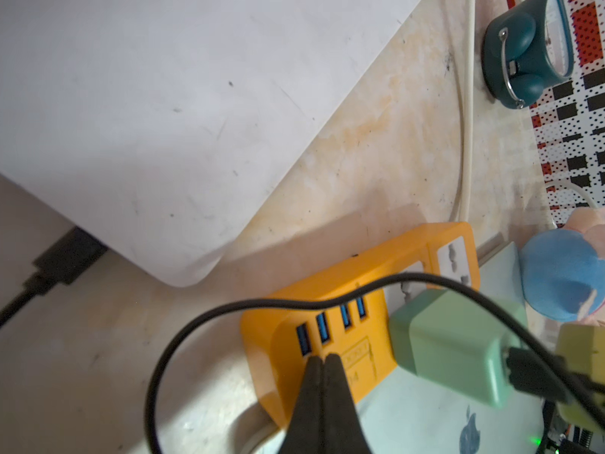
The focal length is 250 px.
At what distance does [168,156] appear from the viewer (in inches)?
3.56

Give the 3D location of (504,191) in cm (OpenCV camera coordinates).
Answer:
(23.6, -3.9, 27.9)

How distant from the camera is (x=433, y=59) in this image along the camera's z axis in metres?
0.205

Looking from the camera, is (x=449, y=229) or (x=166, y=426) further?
(x=449, y=229)

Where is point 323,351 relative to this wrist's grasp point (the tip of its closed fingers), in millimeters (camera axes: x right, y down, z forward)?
(2, -3, 6)

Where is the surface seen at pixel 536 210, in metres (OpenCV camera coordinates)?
(0.334, -0.023, 0.338)

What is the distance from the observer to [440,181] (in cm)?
20.5

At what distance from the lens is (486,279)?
216mm

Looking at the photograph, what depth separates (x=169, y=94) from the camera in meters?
0.091

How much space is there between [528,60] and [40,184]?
358mm

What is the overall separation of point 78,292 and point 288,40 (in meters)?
0.122

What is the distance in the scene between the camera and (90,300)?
89 millimetres

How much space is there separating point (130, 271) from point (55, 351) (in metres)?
0.028

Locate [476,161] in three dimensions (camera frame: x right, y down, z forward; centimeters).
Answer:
(17.6, -6.2, 24.3)

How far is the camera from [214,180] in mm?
98

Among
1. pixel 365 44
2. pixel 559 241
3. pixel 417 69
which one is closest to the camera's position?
pixel 365 44

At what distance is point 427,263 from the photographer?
14.0cm

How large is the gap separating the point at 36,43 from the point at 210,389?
119mm

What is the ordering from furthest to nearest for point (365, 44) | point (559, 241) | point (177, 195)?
point (559, 241) → point (365, 44) → point (177, 195)

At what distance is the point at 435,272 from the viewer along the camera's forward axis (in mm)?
143

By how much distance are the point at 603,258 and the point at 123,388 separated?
0.360 meters

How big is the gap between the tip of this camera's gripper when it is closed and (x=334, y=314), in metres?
0.019

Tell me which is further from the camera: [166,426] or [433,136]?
[433,136]

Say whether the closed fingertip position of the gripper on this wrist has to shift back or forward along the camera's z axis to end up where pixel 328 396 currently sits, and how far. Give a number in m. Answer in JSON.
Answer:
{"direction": "back", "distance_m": 0.023}

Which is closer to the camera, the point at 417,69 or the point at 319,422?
the point at 319,422

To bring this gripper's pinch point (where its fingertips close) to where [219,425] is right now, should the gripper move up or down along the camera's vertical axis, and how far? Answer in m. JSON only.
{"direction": "down", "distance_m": 0.027}

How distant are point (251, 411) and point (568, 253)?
303 millimetres
